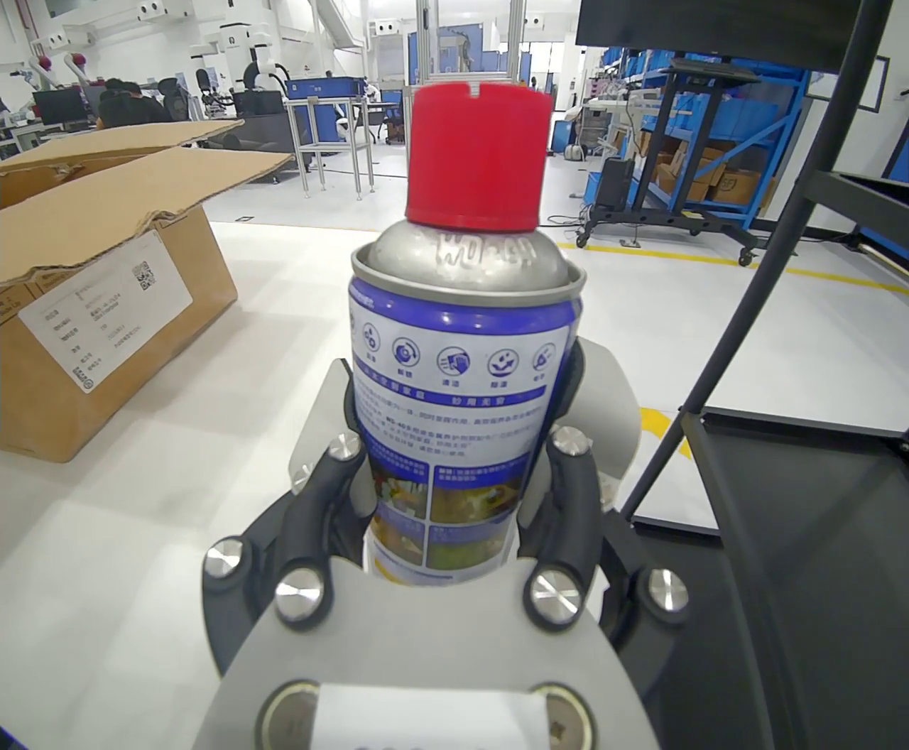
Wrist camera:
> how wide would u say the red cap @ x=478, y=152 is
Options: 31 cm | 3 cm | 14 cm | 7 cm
3 cm
